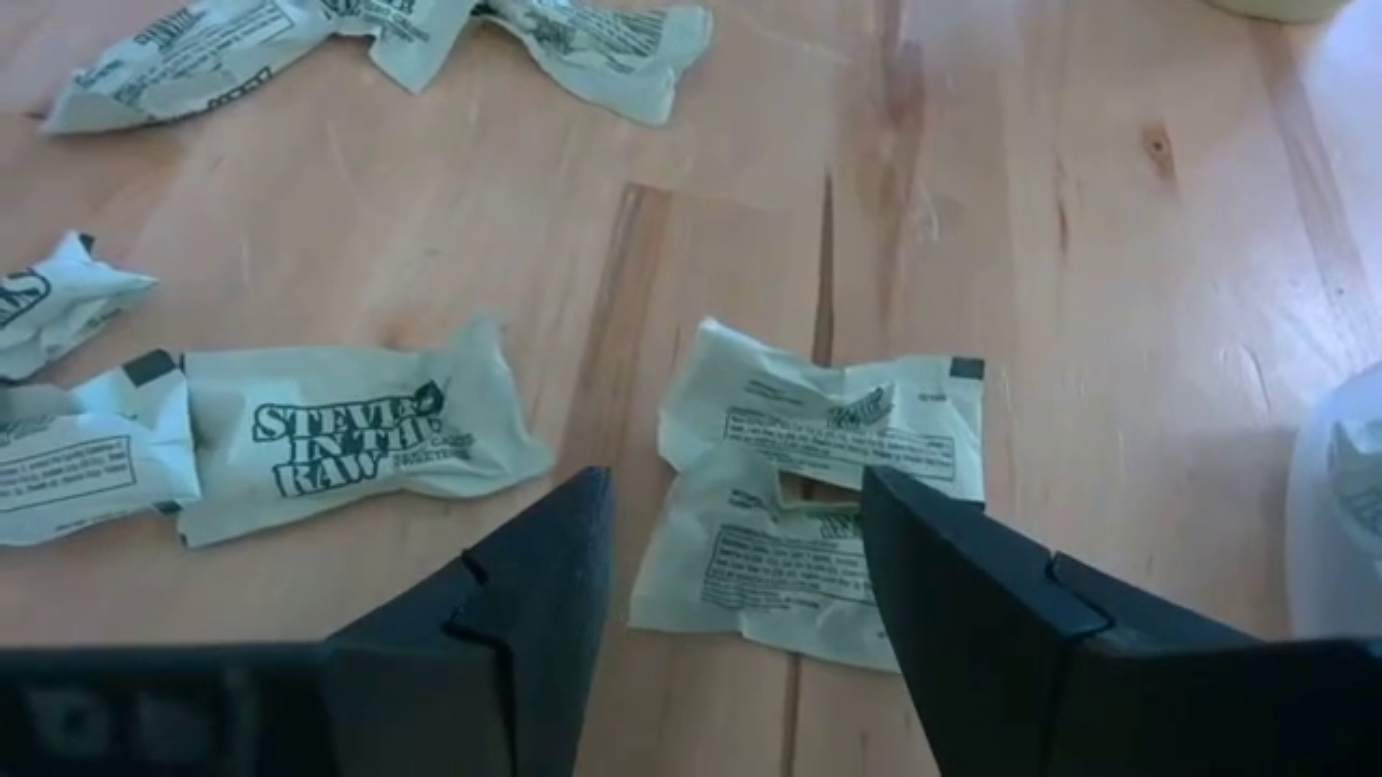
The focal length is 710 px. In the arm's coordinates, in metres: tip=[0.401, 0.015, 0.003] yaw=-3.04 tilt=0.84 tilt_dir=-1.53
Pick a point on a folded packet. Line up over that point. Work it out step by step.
Folded packet: at (810, 570)
Where the gripper would land: (754, 504)
Error right in the image ≈ 0.010 m
Error up in the image ≈ -0.009 m
Image right, in the arm's axes = (cos(yaw), sin(yaw)) = (cos(-3.04), sin(-3.04)) = (-0.995, -0.101)
Image up, in the arm's axes = (-sin(yaw), cos(yaw)) = (0.101, -0.995)
Move = error right × image right + error up × image up = 0.010 × (-0.995, -0.101) + (-0.009) × (0.101, -0.995) = (-0.011, 0.008) m
Target = tip + move = (0.401, 0.015) + (-0.011, 0.008) = (0.390, 0.023) m
Distance to move = √((-0.011)² + 0.008²) = 0.014 m
Lined up to begin with (within 0.02 m)? 0.014 < 0.02, so yes
